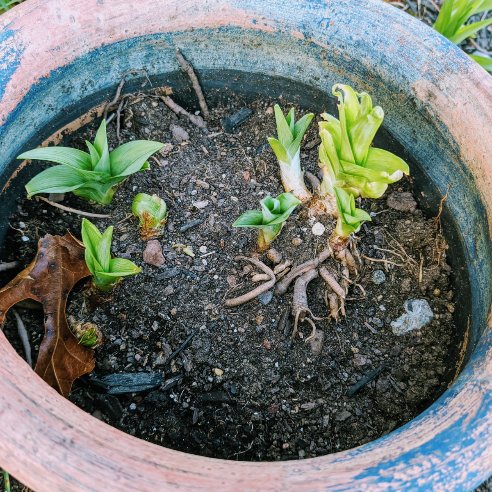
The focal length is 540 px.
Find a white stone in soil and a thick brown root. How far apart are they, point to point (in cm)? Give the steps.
White stone in soil: at (413, 317), depth ≈ 41.2 cm
Thick brown root: at (301, 298), depth ≈ 41.2 cm
Difference across the image ≈ 8.6 cm
Depth difference = 41.2 - 41.2 = 0.0 cm
Distance = √(difference across the image² + depth difference²) = √(8.6² + 0.0²) = 8.6 cm
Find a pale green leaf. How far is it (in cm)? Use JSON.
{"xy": [60, 157], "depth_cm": 39.8}
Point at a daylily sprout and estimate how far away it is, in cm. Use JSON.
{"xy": [90, 167], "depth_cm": 42.3}
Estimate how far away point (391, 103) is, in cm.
42.4
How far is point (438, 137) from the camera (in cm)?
40.5
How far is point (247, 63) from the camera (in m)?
0.471
